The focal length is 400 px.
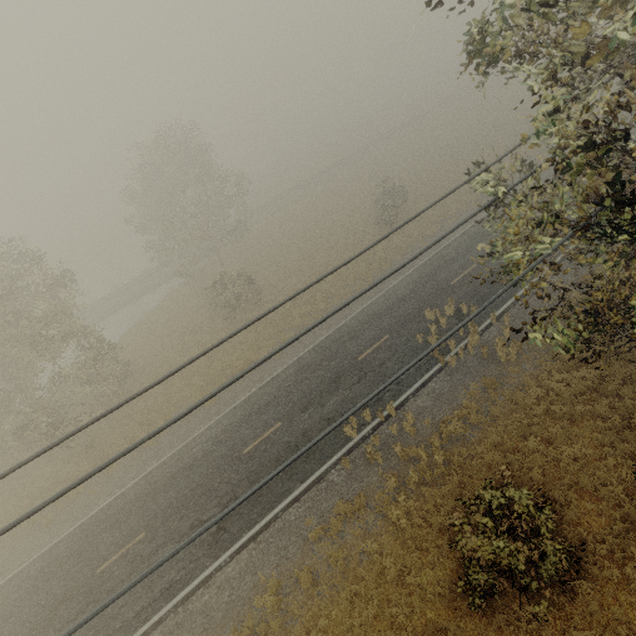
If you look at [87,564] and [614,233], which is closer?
[614,233]

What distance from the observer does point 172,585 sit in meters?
15.2

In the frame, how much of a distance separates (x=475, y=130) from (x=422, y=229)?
963 inches

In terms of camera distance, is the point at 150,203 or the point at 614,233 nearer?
the point at 614,233

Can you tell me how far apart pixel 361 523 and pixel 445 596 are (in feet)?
11.0

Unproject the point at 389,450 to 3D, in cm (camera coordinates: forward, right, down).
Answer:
(1672, 289, 532)

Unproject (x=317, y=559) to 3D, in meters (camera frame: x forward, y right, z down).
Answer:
(14.32, -0.05, 8.32)

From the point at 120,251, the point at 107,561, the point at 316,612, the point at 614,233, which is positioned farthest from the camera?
the point at 120,251

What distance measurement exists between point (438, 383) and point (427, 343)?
2618 millimetres

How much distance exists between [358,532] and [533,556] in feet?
19.0

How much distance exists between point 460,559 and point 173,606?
1013cm

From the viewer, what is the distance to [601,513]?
1267 cm

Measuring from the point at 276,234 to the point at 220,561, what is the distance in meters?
32.0

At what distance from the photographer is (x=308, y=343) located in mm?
24643

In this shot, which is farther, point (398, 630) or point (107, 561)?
point (107, 561)

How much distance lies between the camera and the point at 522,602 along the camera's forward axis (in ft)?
38.3

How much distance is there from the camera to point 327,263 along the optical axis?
3199 cm

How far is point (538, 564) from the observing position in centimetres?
1058

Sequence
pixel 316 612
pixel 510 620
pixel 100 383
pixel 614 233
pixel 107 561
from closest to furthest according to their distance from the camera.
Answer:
pixel 614 233, pixel 510 620, pixel 316 612, pixel 107 561, pixel 100 383
